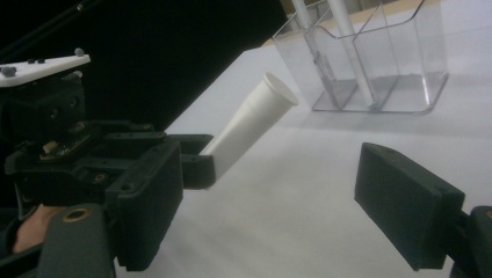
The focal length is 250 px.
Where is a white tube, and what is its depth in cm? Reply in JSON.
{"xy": [270, 100], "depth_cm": 14.3}
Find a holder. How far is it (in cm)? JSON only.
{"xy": [395, 45], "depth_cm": 18.5}
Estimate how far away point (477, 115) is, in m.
0.189
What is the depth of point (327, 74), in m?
0.247
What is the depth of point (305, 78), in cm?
27.0
